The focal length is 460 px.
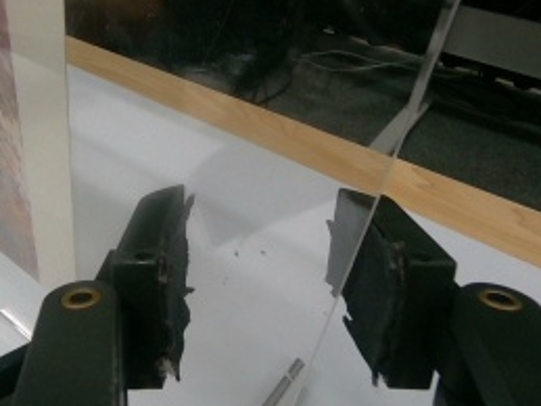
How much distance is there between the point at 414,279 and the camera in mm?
77

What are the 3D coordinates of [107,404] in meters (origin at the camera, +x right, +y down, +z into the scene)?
(-0.019, 0.023, 0.051)

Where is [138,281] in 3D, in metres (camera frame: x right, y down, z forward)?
(-0.022, 0.013, 0.073)

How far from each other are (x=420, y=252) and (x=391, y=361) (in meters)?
0.02

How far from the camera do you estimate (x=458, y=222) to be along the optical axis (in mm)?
359

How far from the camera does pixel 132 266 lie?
2.85 inches

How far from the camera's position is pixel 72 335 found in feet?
0.20

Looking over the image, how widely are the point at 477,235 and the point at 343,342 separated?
0.16 m

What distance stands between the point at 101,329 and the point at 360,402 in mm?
189

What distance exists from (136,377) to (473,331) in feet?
0.18

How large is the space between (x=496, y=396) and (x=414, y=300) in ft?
0.07

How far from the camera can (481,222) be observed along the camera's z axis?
1.189 feet

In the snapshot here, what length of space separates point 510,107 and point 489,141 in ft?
0.79

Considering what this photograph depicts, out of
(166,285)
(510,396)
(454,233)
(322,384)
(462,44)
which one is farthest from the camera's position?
(462,44)

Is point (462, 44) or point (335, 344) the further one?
point (462, 44)

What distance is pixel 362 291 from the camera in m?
0.09

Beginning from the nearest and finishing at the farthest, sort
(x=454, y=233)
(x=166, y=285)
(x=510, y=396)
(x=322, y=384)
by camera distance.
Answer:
(x=510, y=396) → (x=166, y=285) → (x=322, y=384) → (x=454, y=233)

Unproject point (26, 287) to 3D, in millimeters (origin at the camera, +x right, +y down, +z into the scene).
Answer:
(-138, 48, 242)

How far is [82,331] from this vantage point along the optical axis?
61 mm

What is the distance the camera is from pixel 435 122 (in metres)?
1.73

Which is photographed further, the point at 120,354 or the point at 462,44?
the point at 462,44

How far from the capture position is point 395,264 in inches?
3.15

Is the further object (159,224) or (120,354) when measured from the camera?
(159,224)
